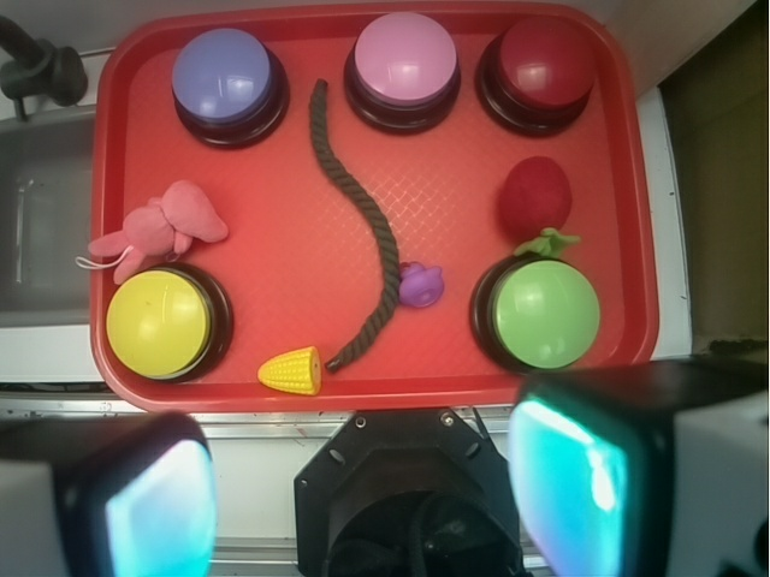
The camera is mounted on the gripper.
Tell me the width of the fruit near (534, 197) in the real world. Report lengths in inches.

1.9 inches

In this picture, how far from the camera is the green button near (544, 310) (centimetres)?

25.3 centimetres

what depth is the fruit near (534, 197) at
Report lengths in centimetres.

25.8 centimetres

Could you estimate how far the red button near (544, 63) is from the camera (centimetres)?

26.6 centimetres

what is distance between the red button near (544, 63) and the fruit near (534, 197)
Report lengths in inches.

3.9 inches

